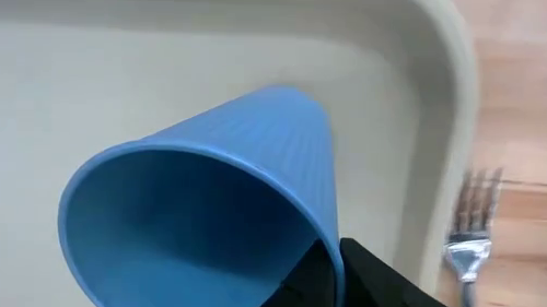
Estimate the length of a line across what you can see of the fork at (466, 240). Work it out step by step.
True size ~ 2.5 cm
Endpoints: (448, 237), (490, 245)
Apparent size = sqrt((490 - 448)**2 + (245 - 237)**2) = 43 px
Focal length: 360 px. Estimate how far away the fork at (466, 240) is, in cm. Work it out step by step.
Depth = focal length * true size / apparent size = 360 * 2.5 / 43 = 20.9 cm
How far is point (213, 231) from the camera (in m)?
0.154
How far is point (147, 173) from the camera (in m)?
0.123
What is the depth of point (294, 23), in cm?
17.7
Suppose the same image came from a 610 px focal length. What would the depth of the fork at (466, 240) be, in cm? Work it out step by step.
Depth = focal length * true size / apparent size = 610 * 2.5 / 43 = 35.5 cm
